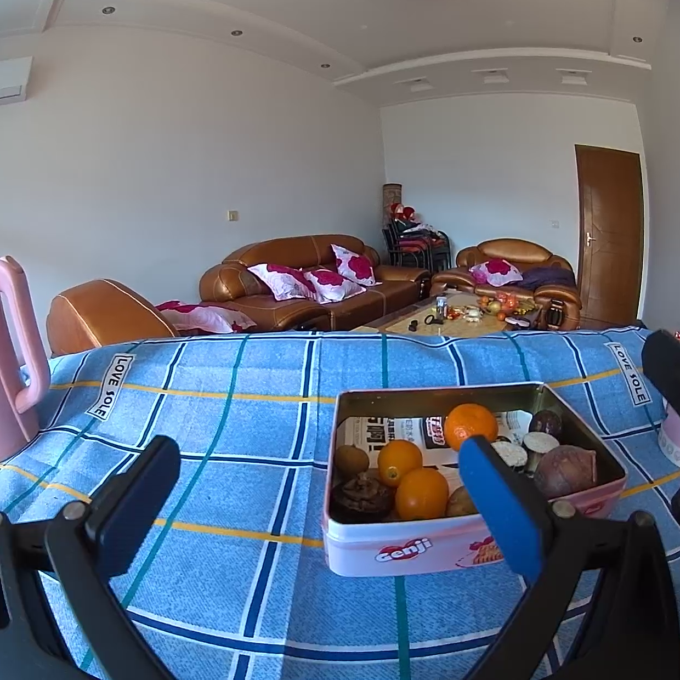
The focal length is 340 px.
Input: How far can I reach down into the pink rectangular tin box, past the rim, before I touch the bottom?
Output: 4 cm.
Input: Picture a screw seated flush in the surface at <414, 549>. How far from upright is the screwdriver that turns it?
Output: 89°.
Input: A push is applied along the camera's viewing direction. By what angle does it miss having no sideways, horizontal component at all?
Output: 71°.
